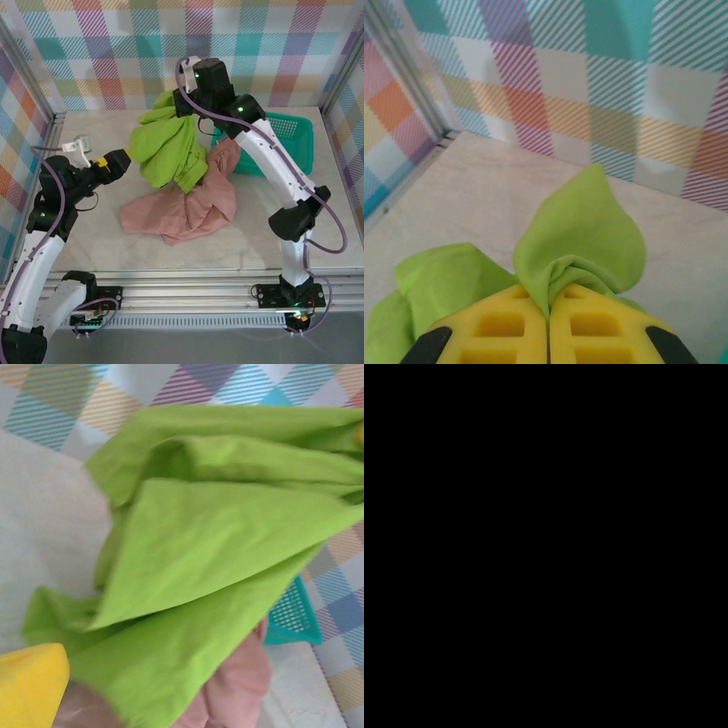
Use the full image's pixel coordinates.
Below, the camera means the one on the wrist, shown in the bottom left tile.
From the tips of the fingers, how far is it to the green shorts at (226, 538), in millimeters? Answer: 97 millimeters from the fingertips.
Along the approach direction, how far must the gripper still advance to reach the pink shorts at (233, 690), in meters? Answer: 0.192 meters ahead.
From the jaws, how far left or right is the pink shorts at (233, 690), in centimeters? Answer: Estimate: 2.5 centimeters right.
